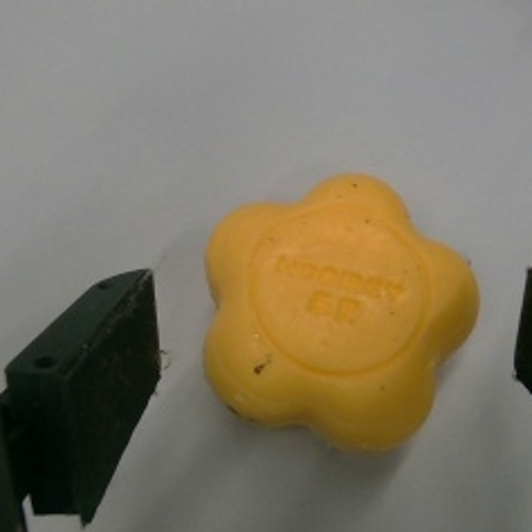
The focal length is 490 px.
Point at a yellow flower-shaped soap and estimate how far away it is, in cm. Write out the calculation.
Pixel: (346, 297)
Opposite edges: (270, 424), (389, 188)
Size in pixels = sqrt((389 - 270)**2 + (424 - 188)**2) = 264 px
True size ~ 6.1 cm
Depth = focal length * true size / size in pixels = 490 * 6.1 / 264 = 11.3 cm
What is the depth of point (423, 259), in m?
0.108
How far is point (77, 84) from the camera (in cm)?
16.9
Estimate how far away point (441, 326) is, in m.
0.104
